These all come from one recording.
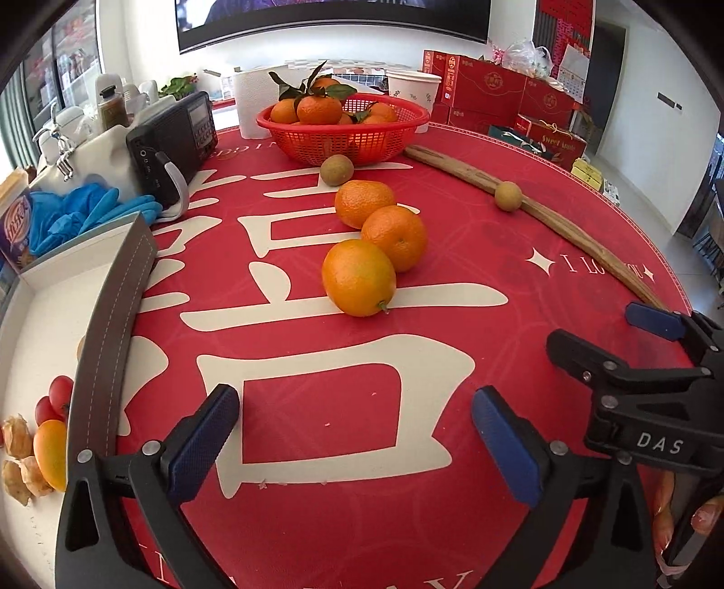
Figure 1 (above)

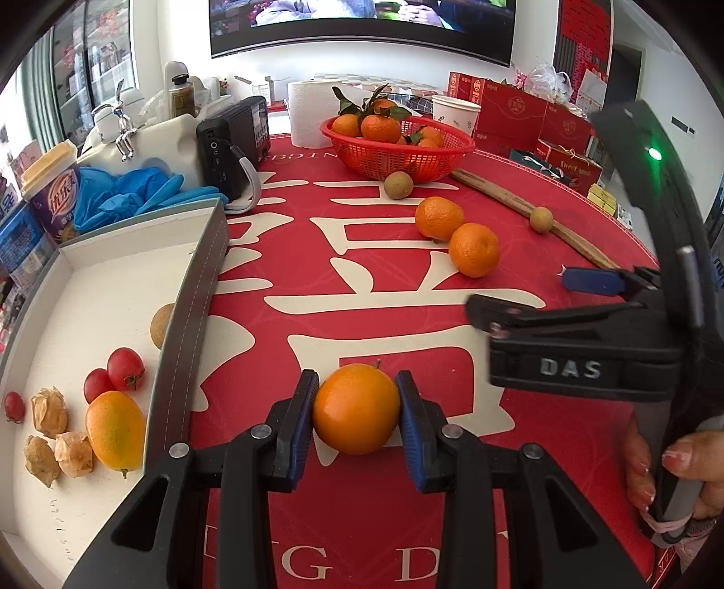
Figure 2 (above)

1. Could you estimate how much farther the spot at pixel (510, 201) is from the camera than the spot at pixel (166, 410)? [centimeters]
15.7cm
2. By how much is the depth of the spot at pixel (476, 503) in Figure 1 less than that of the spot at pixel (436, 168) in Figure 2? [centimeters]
15.3cm
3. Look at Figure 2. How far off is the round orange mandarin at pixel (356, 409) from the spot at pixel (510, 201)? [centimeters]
26.9cm
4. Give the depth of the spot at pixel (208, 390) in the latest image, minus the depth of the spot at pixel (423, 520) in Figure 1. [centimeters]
4.1cm
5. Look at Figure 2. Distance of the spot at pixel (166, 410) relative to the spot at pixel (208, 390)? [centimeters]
3.6cm
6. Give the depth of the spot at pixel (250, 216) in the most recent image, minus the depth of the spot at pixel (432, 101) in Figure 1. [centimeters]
-5.1cm
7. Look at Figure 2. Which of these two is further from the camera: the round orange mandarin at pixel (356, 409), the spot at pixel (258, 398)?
the spot at pixel (258, 398)
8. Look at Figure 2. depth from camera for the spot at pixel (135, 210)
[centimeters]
18.7cm
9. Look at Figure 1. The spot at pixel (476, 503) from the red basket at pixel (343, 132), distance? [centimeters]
24.1cm
